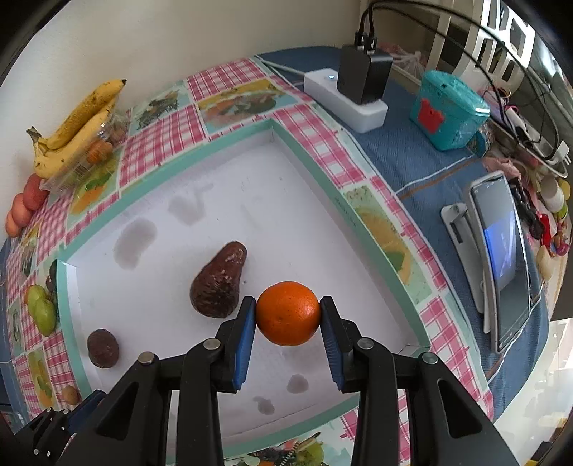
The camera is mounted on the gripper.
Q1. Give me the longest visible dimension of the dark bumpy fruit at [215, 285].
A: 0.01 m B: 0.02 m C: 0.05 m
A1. C: 0.05 m

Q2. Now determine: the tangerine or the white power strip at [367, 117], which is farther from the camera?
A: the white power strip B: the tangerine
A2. A: the white power strip

